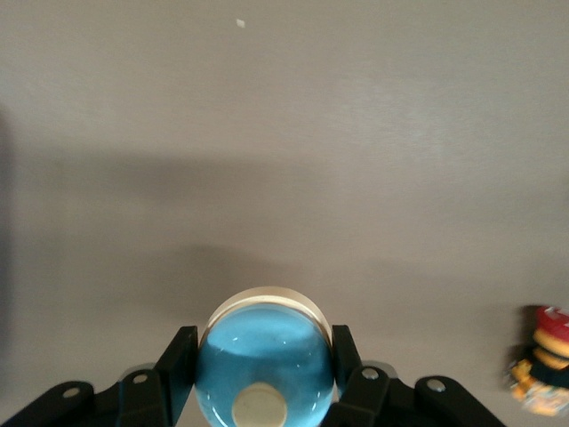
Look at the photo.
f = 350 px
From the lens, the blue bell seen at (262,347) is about 130 mm away.
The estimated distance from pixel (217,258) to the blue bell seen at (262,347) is 147 mm.
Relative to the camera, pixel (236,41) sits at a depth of 239 mm.
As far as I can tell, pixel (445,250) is 265 mm from the camera.
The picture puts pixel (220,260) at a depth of 268 mm.
